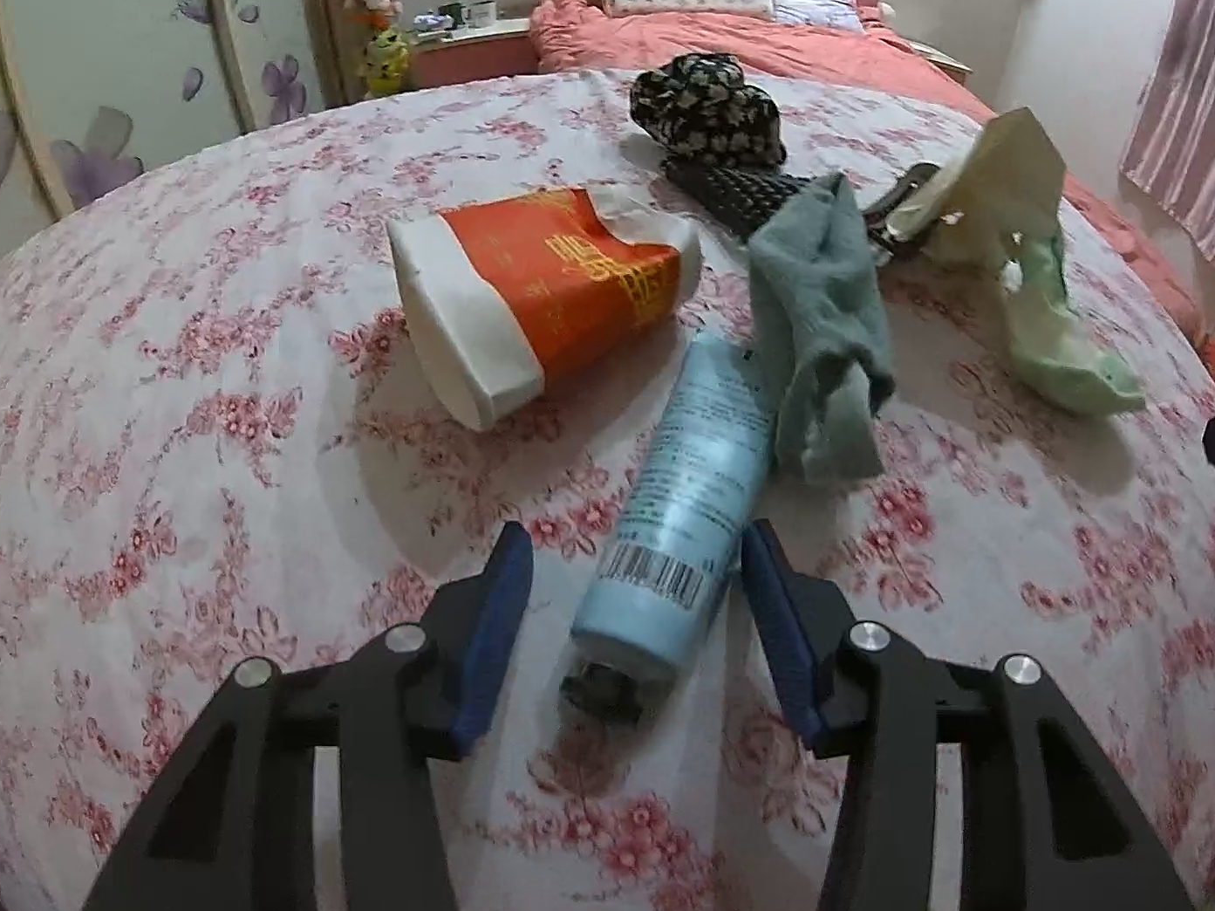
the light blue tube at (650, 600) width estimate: 0.026 metres
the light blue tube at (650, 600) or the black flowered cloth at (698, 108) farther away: the black flowered cloth
